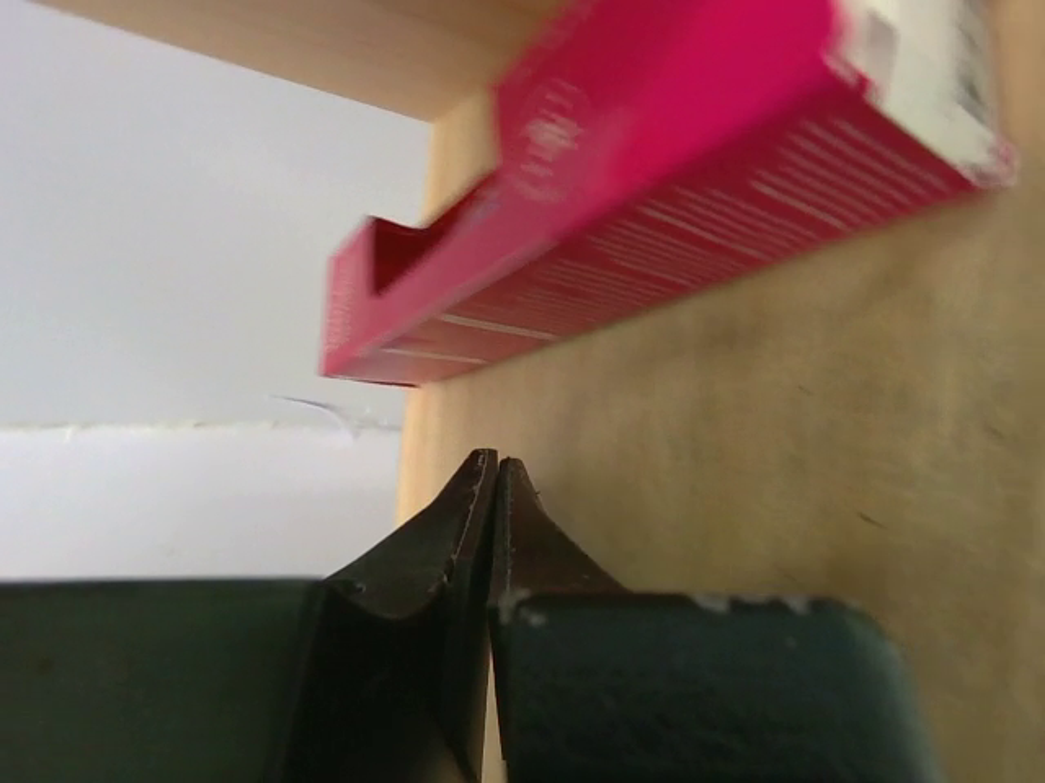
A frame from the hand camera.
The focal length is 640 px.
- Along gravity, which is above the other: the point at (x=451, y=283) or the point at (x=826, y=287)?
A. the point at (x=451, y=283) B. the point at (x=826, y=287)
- A.
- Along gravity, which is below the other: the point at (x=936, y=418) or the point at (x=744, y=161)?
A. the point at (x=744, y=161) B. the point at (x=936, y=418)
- B.
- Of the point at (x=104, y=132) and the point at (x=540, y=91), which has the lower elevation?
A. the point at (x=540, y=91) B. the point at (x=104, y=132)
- A.
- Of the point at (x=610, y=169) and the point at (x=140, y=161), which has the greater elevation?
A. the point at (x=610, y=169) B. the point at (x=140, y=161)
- B.
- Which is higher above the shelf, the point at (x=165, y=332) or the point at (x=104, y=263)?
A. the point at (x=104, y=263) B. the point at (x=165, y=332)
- A.
